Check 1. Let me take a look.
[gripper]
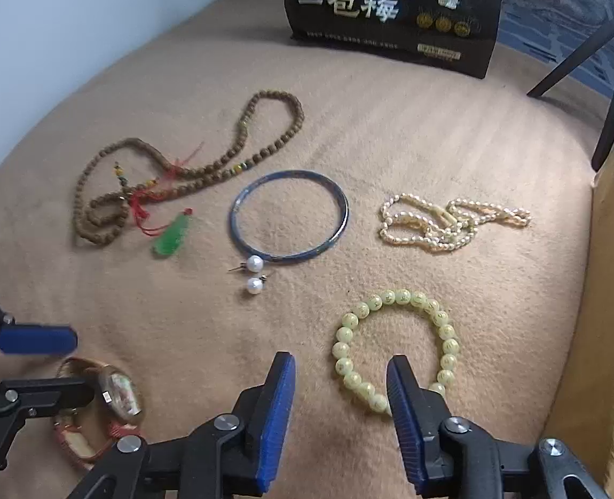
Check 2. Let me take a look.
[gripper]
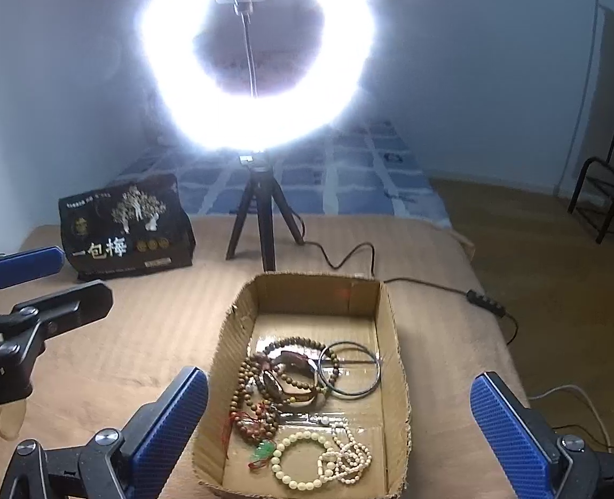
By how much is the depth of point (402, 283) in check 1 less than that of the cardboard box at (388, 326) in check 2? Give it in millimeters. 184 mm.
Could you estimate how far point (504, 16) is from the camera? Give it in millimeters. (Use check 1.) 515 mm.
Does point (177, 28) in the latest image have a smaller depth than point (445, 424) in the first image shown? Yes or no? No.
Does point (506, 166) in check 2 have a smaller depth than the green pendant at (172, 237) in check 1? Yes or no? No.
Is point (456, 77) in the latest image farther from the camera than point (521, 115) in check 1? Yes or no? Yes.
